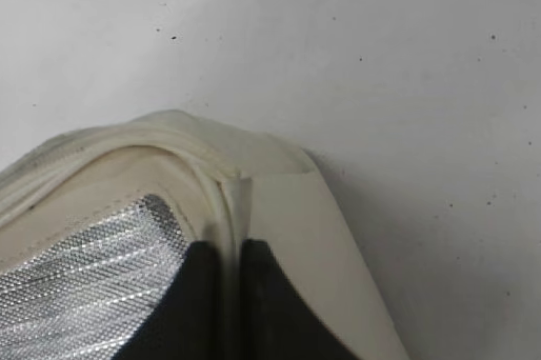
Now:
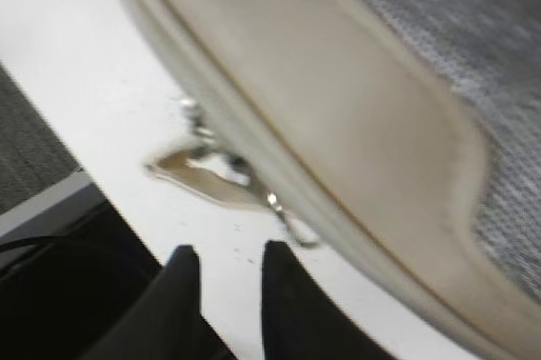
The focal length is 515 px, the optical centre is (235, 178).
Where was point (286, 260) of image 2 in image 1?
on the gripper
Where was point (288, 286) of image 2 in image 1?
on the gripper
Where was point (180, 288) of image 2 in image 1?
on the gripper
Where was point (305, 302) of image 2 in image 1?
on the gripper
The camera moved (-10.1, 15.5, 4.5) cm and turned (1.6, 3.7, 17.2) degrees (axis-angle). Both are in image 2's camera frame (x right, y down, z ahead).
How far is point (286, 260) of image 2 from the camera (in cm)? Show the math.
In image 1: it moves with the camera, so can't triangulate
Depth by eye: about 10.8 cm
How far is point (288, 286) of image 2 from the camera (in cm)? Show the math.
In image 1: it moves with the camera, so can't triangulate
Depth by eye: about 9.6 cm
